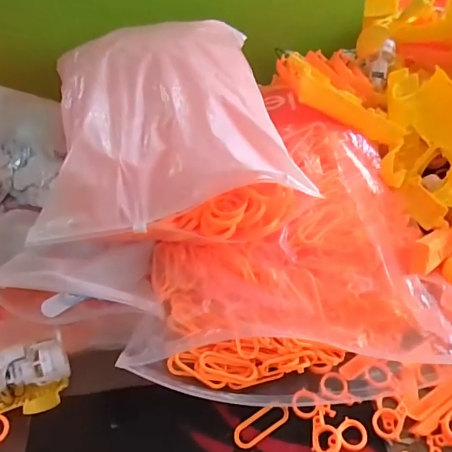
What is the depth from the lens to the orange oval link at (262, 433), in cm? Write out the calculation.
Opposite edges: (236, 446), (287, 407)
Real size parallel to the image plane ≈ 5.6 cm
Apparent size = sqrt((287 - 236)^2 + (446 - 407)^2) = 64 px
Focal length ≈ 430 px
Distance from the camera = focal length * real size / apparent size = 430 * 5.6 / 64 = 37.6 cm
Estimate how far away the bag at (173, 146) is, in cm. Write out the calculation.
Opposite edges: (49, 192), (319, 192)
Real size parallel to the image plane ≈ 26.6 cm
Apparent size = 319 - 49 = 270 px
Distance from the camera = focal length * real size / apparent size = 430 * 26.6 / 270 = 42.4 cm
